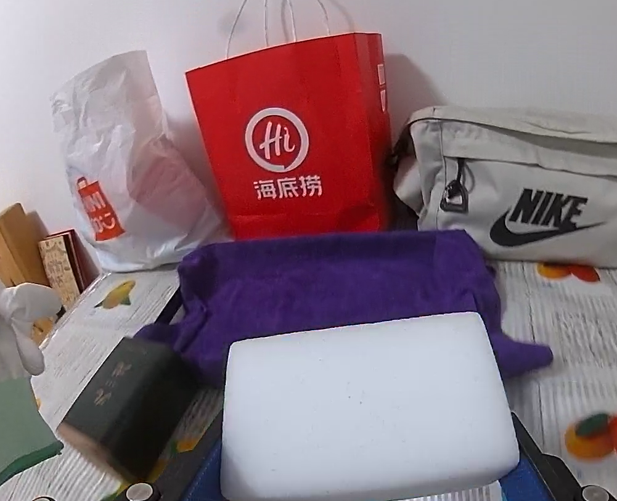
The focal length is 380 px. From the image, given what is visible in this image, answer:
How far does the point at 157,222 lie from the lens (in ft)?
1.682

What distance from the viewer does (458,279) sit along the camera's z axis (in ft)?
1.152

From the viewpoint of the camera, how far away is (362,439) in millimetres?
84

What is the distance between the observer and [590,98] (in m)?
0.402

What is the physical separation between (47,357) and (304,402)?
1.766 feet

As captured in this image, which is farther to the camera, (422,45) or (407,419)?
(422,45)

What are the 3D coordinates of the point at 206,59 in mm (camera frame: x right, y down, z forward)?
(-175, -315, 551)

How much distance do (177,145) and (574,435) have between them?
0.697 metres

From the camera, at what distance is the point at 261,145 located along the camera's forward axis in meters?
0.471

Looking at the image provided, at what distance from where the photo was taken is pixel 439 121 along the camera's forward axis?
1.331ft

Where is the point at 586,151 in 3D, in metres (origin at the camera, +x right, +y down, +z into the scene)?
(0.311, -0.131, 0.344)

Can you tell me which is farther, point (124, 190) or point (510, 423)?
point (124, 190)

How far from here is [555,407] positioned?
0.786 ft

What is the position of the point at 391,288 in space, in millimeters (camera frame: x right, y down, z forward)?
(91, 41, 408)

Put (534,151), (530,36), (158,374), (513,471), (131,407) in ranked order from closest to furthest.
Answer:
(513,471)
(131,407)
(158,374)
(534,151)
(530,36)

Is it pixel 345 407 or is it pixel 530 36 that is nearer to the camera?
pixel 345 407

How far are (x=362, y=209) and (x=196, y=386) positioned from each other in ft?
0.940

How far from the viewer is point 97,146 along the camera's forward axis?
1.483 feet

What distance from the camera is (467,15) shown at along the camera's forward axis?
0.414 metres

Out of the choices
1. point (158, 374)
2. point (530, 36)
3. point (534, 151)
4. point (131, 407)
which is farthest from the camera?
point (530, 36)

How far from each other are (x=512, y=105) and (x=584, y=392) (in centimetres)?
39.8

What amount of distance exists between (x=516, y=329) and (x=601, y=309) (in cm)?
11.4

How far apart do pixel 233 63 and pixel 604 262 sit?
521 millimetres
